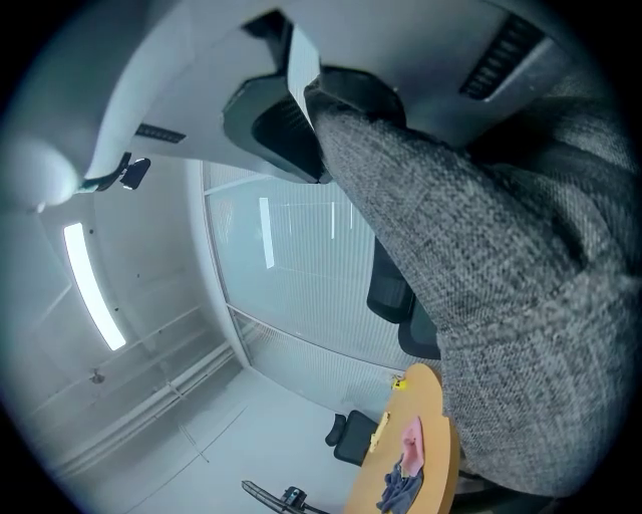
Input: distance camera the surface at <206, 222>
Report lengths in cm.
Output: 112.7 centimetres
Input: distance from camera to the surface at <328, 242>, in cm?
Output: 73.0 centimetres
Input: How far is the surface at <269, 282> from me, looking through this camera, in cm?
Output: 100.4 centimetres
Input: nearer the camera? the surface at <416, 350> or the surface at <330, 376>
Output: the surface at <416, 350>
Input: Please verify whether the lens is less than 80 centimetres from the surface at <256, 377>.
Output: no
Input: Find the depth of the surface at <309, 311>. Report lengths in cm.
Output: 91.3 centimetres
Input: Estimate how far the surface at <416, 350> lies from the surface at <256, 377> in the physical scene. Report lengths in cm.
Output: 225.3 centimetres
